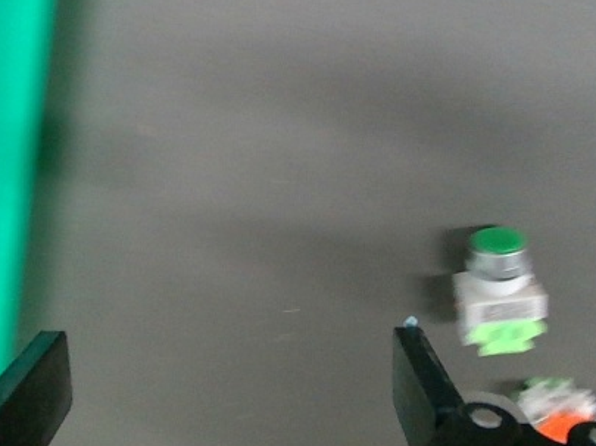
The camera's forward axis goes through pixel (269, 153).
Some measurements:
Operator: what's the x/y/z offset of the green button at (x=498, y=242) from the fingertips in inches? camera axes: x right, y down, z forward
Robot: (5.1, -0.6, 5.1)
